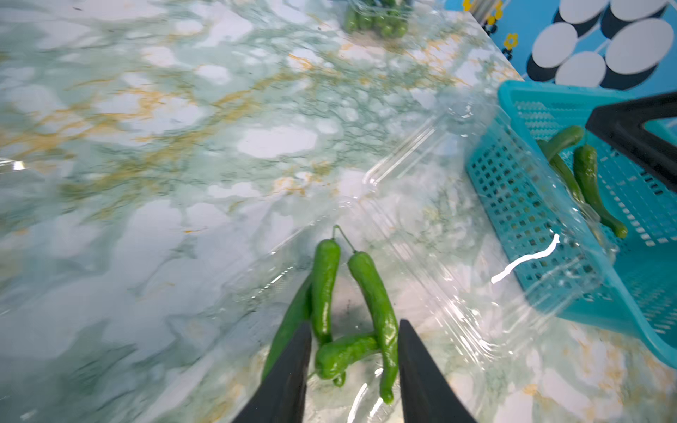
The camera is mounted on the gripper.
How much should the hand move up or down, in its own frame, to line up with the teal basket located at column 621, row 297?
Down 55 mm
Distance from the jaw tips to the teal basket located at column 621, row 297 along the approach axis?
65 mm
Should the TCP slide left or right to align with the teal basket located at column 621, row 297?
Right
